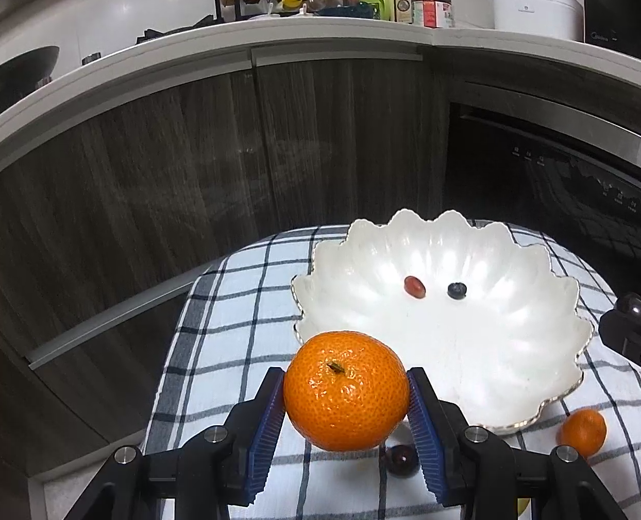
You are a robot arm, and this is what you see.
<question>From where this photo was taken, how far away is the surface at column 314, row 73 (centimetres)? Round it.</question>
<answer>That's 47 centimetres.</answer>
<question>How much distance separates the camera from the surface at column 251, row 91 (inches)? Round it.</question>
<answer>17 inches from the camera.</answer>
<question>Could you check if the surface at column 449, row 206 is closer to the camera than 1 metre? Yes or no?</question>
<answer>Yes.</answer>
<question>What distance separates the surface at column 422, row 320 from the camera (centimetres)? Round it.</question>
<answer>Roughly 32 centimetres from the viewpoint.</answer>
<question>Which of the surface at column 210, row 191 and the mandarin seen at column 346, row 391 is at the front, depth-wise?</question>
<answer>The mandarin seen at column 346, row 391, I think.</answer>
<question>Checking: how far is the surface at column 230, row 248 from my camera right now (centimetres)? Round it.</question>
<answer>The surface at column 230, row 248 sits about 55 centimetres away.</answer>
